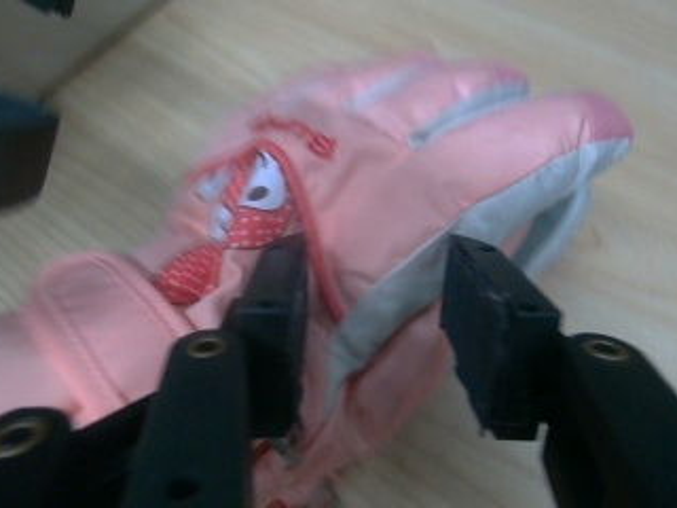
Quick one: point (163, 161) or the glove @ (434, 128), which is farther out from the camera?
point (163, 161)
